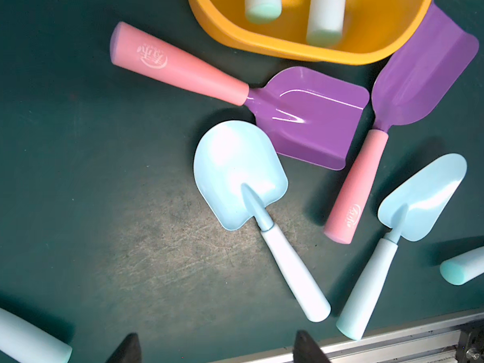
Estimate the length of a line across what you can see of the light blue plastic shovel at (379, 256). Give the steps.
Actual size ~ 19.6 cm
Edge pixels: (336, 324), (446, 154)
Apparent size = sqrt((446 - 336)**2 + (324 - 154)**2) = 202 px
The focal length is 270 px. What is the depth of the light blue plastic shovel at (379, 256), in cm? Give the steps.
Distance from the camera = focal length * actual size / apparent size = 270 * 19.6 / 202 = 26.2 cm
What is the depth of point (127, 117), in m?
0.215
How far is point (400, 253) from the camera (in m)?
0.307
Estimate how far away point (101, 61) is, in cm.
20.1
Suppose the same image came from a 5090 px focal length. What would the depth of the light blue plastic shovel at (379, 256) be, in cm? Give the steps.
Distance from the camera = focal length * actual size / apparent size = 5090 * 19.6 / 202 = 493.9 cm
